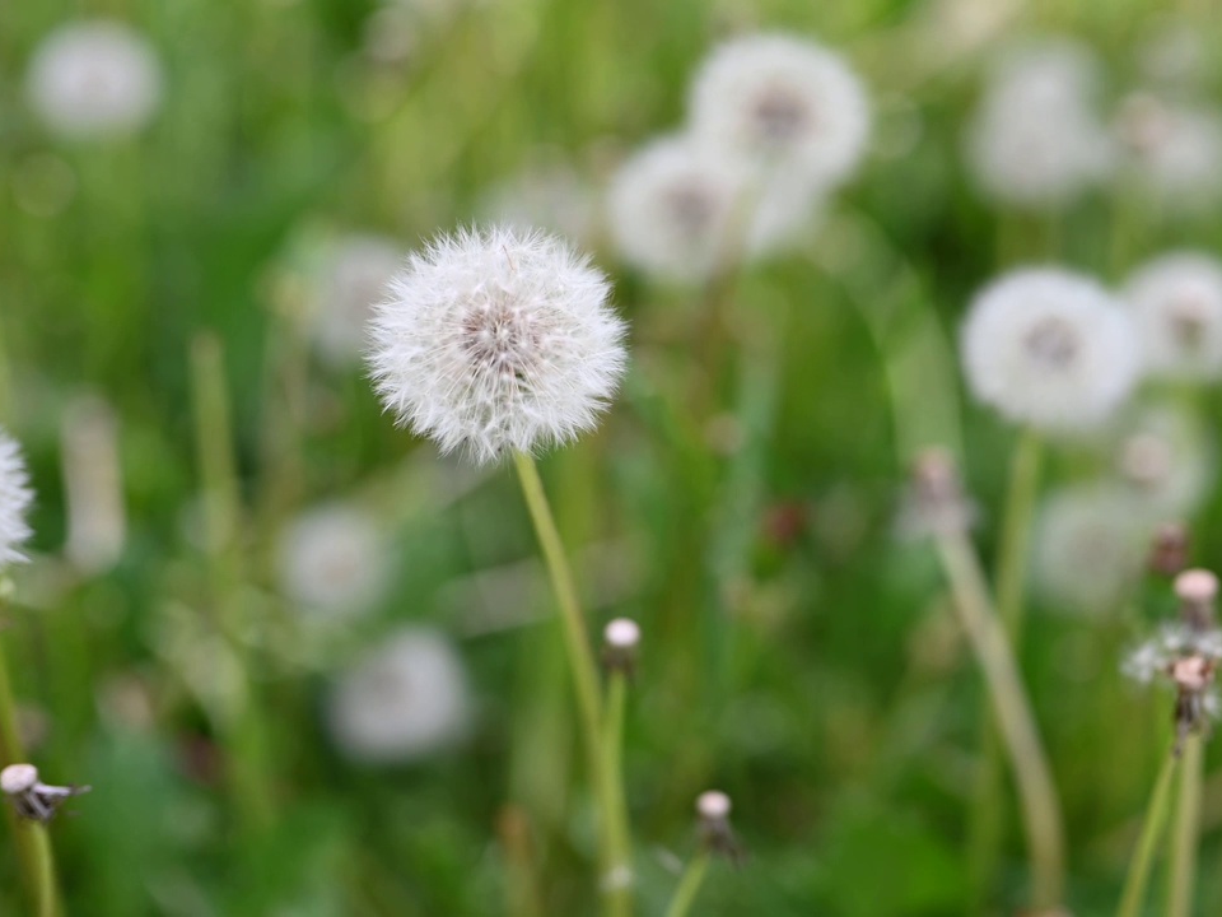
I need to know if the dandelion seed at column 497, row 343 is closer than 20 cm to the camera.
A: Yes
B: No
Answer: B
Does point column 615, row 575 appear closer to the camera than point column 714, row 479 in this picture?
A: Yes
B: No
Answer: B
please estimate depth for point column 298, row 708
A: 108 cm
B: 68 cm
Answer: B
